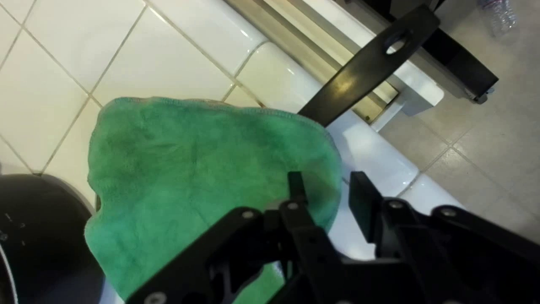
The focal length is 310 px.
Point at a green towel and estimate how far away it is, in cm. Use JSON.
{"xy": [192, 158], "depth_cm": 20.3}
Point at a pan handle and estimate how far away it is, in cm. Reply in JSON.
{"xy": [372, 66], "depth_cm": 18.1}
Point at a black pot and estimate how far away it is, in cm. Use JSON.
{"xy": [51, 273], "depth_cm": 25.0}
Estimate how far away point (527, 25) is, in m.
0.980
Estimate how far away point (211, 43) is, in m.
0.263
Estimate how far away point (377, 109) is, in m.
0.357
